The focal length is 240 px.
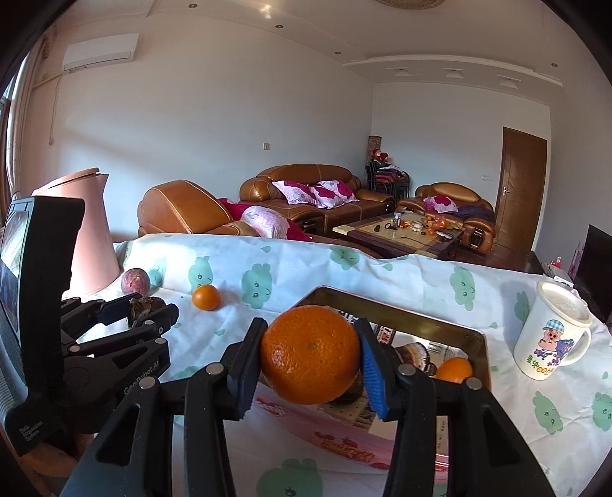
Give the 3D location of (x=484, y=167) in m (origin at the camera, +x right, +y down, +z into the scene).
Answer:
(2.996, -1.644, 2.942)

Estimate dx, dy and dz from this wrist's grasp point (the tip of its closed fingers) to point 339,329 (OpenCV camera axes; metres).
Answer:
(0.012, -0.008, -0.032)

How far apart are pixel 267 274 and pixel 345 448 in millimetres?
235

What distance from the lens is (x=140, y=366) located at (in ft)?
0.297

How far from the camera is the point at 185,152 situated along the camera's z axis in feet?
6.450

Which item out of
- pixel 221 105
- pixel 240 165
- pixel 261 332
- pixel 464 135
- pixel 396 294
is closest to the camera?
pixel 261 332

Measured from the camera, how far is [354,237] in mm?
1610

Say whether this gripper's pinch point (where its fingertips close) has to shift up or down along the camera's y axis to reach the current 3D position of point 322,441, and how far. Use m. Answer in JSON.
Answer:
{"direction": "down", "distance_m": 0.090}

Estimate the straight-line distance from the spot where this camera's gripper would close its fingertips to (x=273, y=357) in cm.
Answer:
4.3

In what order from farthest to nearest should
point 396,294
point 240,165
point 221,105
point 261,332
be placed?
point 240,165
point 221,105
point 396,294
point 261,332

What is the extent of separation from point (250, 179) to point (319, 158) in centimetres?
128.6

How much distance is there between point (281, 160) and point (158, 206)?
2.044 meters

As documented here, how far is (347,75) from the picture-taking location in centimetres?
315.2

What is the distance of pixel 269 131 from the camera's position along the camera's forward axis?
260.4 cm

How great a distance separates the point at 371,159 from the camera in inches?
153.28

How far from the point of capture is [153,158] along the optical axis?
68.67 inches

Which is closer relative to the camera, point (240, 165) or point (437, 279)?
point (437, 279)

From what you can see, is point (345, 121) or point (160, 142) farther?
point (345, 121)

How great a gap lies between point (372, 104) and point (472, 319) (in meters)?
5.000

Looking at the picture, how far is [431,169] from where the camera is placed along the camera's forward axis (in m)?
3.595

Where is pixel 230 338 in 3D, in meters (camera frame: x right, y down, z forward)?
(-0.087, 0.083, 0.240)

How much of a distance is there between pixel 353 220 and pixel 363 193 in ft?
3.201

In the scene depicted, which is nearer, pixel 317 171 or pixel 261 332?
pixel 261 332

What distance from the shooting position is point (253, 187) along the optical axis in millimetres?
2475

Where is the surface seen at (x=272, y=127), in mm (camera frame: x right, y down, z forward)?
(-463, -1729, 2612)

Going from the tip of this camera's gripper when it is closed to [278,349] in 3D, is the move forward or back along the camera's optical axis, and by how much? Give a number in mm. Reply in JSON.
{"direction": "back", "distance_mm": 39}

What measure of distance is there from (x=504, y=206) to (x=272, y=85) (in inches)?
160.41
